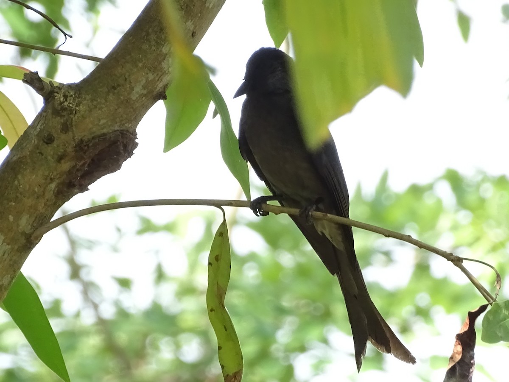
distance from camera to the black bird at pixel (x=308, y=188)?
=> Approx. 66.5 cm
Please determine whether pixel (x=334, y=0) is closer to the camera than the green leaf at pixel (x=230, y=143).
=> Yes
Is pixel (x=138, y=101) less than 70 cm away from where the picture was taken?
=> Yes
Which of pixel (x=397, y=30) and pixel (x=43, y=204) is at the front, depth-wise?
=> Pixel (x=397, y=30)
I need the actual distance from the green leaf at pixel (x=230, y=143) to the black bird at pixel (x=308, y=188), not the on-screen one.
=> Approx. 19.6 cm
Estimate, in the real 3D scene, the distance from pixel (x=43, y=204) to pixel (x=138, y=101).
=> Approx. 7.9 cm
